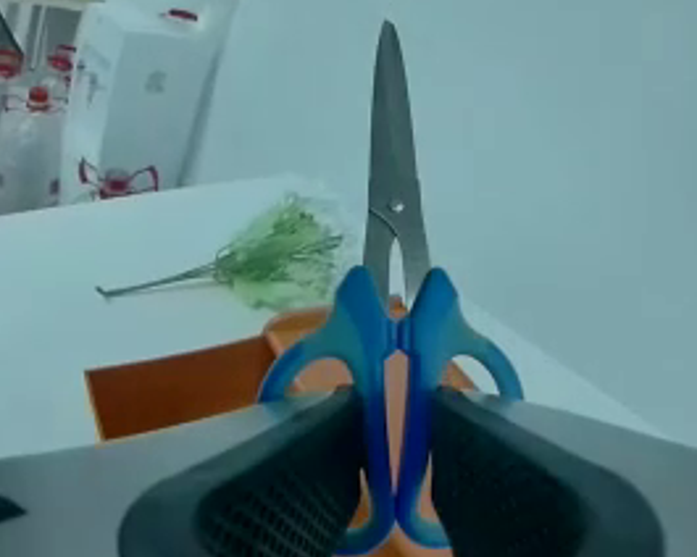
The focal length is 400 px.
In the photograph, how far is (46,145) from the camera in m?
0.977

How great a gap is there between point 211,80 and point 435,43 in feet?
2.111

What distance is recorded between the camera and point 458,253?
0.748m

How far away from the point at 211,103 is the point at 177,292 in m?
0.827

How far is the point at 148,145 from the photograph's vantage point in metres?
0.974

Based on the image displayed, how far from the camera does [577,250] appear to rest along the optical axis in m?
0.627

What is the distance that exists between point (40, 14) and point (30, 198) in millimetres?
773

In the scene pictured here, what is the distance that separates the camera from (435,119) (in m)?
0.692

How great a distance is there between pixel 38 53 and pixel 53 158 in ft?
1.741

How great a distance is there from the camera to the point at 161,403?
0.870 ft

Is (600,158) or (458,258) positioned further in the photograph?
(458,258)

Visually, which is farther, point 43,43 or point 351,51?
point 43,43

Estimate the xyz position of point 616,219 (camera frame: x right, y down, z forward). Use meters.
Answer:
(0.447, -0.084, 0.573)

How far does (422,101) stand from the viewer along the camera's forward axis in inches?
27.22

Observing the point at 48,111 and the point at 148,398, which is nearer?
the point at 148,398

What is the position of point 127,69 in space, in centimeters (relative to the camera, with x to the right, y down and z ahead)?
(-53.0, -46.0, 79.0)

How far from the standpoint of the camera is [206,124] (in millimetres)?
1033

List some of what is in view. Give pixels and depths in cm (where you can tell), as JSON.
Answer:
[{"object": "scissors", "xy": [390, 308]}, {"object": "orange container", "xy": [177, 390], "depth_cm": 26.7}]
